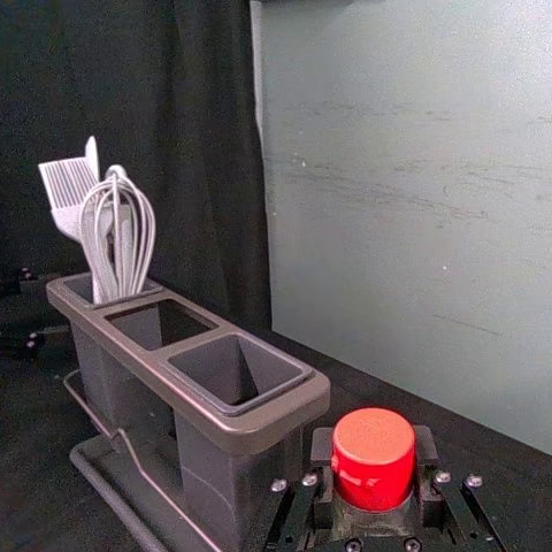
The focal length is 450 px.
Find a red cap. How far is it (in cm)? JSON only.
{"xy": [373, 458], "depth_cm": 12.6}
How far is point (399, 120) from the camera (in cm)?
74.3
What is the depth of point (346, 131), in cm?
81.5
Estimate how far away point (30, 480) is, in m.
0.36
